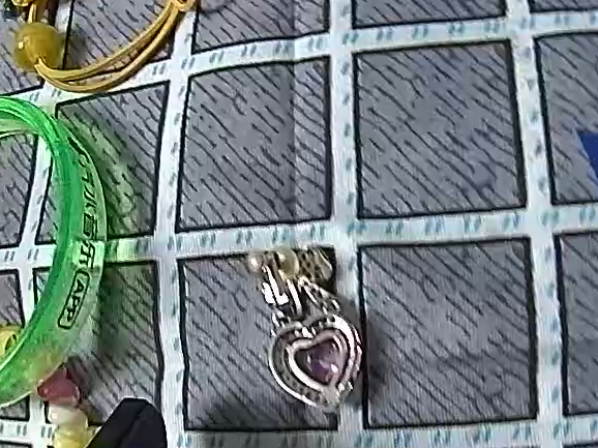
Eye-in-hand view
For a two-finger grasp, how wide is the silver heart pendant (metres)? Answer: 0.018
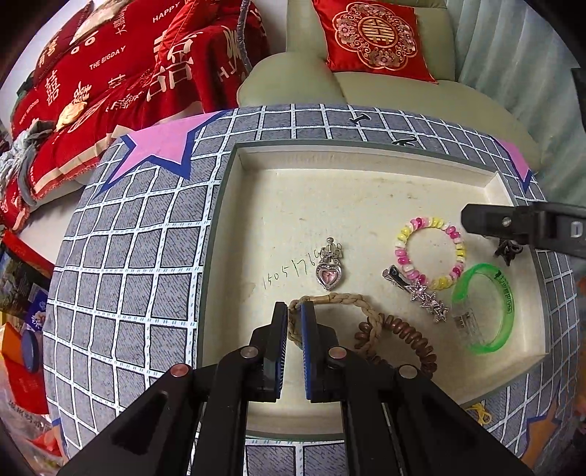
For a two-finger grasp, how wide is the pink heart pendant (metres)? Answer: 0.017
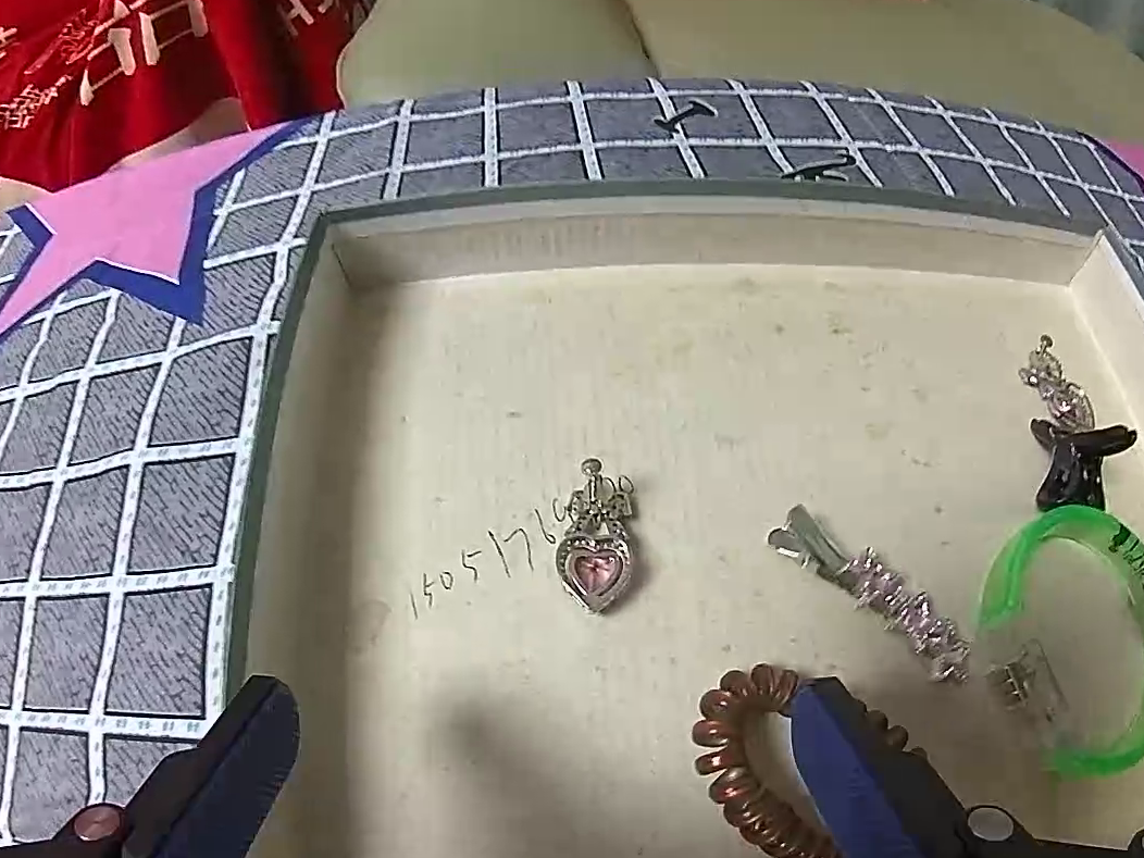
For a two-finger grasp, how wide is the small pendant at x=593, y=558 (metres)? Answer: 0.016
